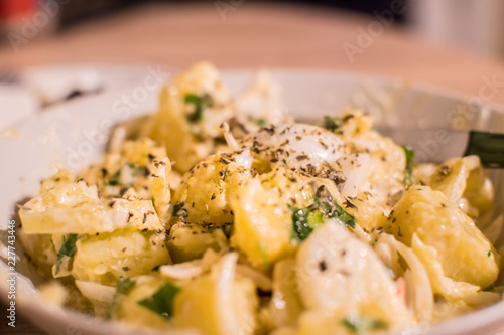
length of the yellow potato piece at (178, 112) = 0.04 m
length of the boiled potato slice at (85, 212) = 0.04 m
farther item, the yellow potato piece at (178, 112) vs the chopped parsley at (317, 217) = the yellow potato piece
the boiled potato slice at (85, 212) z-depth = 0.21 m
